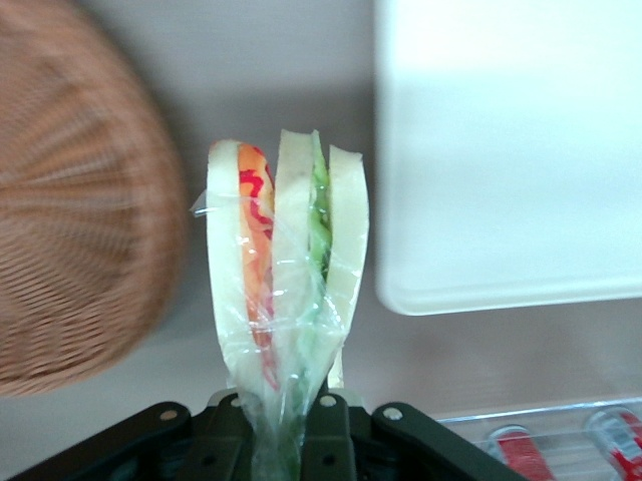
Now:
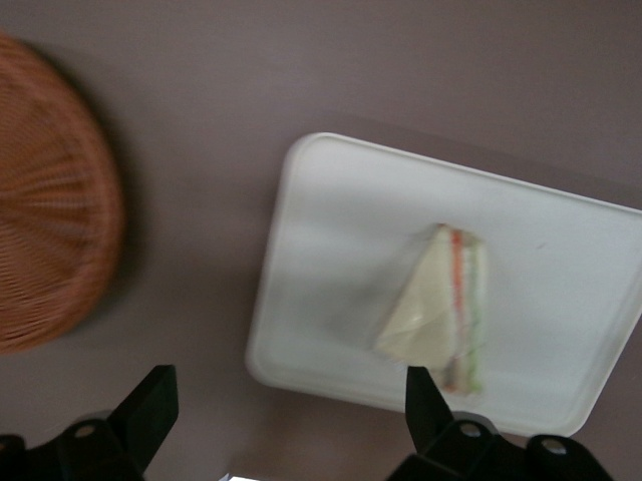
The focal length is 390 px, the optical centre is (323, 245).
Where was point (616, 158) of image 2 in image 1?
out of view
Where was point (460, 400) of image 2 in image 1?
out of view
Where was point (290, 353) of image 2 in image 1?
[430, 276]
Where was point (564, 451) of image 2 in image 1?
on the gripper
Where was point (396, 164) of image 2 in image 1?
out of view
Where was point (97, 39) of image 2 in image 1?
out of view
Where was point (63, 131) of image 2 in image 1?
[41, 53]
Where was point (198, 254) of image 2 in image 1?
hidden
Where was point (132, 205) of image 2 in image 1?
[178, 142]
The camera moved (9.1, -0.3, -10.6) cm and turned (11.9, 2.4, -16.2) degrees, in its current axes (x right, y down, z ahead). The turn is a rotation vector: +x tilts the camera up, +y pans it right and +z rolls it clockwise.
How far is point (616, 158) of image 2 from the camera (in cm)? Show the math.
In image 1: out of view, so can't triangulate
Depth: about 35.8 cm
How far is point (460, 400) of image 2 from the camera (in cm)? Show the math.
In image 1: out of view, so can't triangulate
Depth: about 43.0 cm
